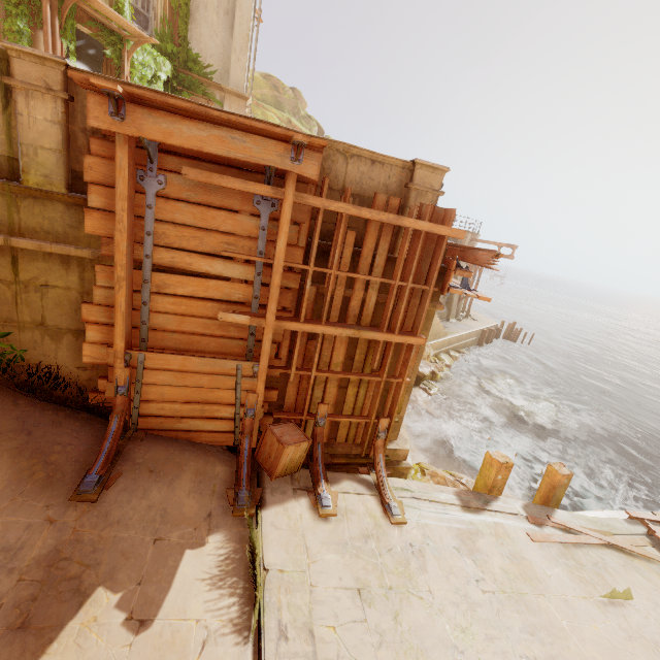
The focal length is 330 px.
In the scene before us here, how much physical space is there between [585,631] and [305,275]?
668cm

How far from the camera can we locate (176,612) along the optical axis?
10.4ft

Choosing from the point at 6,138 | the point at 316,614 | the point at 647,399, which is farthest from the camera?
the point at 647,399

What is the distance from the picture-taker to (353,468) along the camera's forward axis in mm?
6426

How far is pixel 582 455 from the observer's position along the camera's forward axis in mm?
14992

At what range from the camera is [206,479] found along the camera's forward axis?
4840 millimetres

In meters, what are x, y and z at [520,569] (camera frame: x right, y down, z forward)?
(3.15, 3.96, 5.46)

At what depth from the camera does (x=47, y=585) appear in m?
3.08

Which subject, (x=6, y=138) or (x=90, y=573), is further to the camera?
(x=6, y=138)

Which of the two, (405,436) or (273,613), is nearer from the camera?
(273,613)

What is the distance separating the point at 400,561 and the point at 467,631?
40.6 inches

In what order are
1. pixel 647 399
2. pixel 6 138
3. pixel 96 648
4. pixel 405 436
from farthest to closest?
pixel 647 399 → pixel 405 436 → pixel 6 138 → pixel 96 648

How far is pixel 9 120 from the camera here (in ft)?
13.2

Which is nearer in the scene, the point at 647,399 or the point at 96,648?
the point at 96,648

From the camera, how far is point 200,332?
5129 mm

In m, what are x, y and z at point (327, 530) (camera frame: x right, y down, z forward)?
(-0.04, 2.89, 4.75)

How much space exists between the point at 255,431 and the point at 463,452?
34.0 feet

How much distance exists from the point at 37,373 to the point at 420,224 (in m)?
6.00

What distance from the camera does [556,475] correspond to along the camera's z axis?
7516mm

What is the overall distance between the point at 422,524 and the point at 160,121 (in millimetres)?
6895

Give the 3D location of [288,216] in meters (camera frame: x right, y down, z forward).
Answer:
(-0.57, -1.56, 4.53)

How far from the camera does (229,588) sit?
3582 mm

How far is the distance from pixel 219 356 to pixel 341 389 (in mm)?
2304
